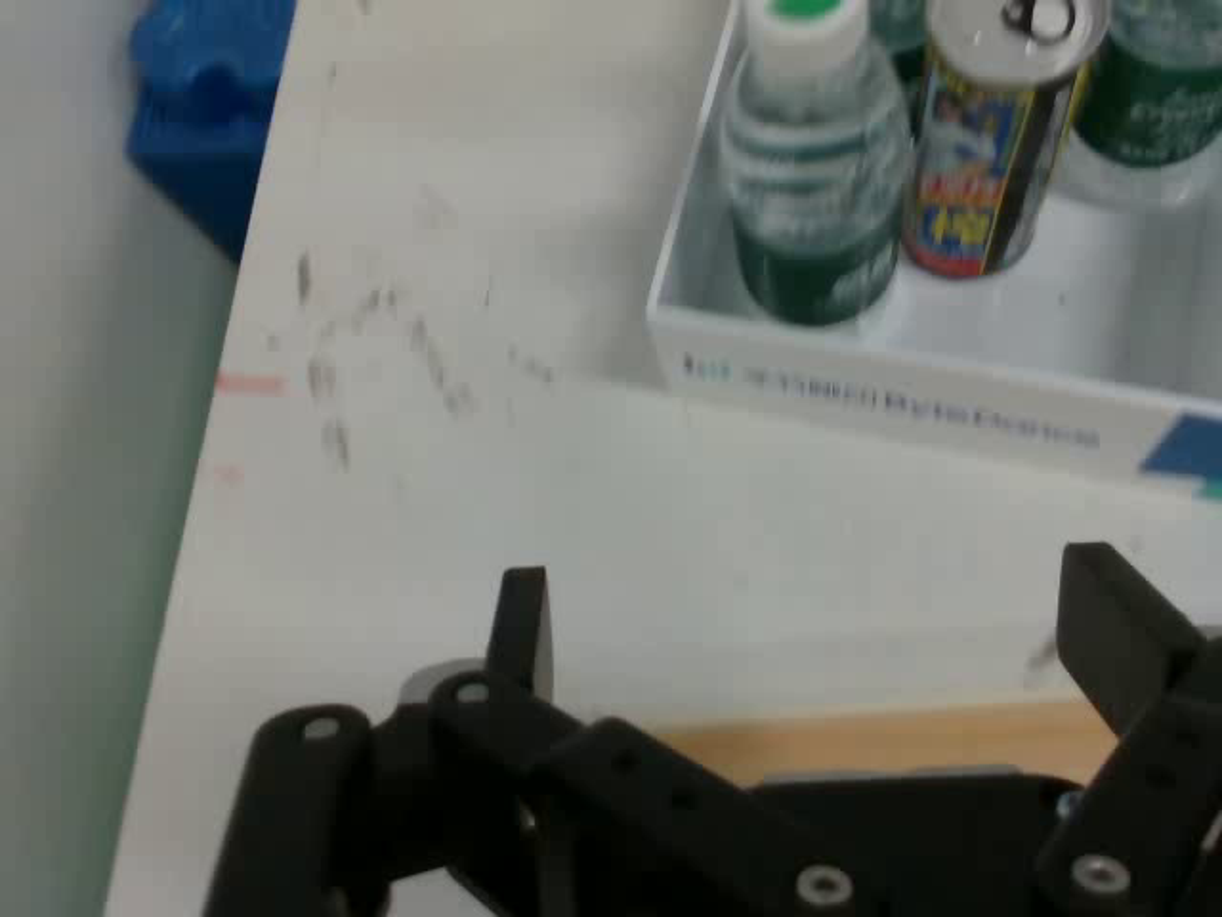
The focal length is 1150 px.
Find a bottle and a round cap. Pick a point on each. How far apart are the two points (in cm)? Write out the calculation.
Bottle: at (816, 144), depth ~ 34.2 cm
Round cap: at (799, 39), depth ~ 31.2 cm
Offset across the image ~ 2.2 cm
Depth offset = 34.2 - 31.2 = 3.0 cm
Straight-line distance = sqrt(offset across the image**2 + depth offset**2) = sqrt(2.2**2 + 3.0**2) = 3.7 cm
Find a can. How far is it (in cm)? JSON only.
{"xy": [1003, 62], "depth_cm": 34.3}
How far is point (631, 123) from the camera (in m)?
0.51
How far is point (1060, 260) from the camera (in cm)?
45.7
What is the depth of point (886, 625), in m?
0.44
